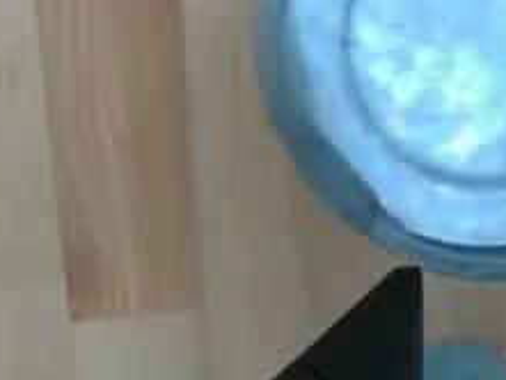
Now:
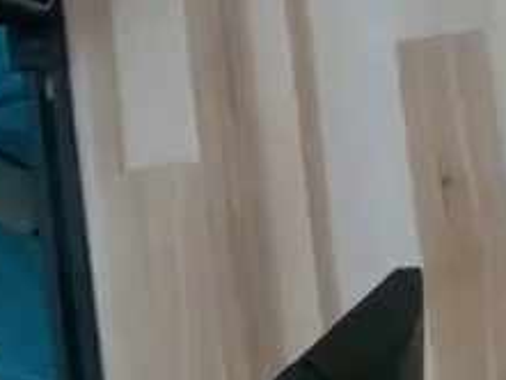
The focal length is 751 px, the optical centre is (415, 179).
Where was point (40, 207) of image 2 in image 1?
out of view
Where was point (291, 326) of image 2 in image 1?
out of view
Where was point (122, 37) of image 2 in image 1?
out of view
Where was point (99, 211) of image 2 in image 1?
out of view
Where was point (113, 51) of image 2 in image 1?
out of view
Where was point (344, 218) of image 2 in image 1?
out of view
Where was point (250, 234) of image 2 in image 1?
out of view
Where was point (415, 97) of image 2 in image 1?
out of view
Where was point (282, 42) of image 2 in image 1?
out of view
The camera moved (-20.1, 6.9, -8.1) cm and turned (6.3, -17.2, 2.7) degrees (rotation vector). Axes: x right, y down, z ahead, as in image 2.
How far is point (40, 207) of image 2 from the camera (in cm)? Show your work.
In image 1: out of view, so can't triangulate
Depth by eye ≈ 32.2 cm
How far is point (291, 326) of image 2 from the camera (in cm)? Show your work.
In image 1: out of view, so can't triangulate
Depth by eye ≈ 30.9 cm
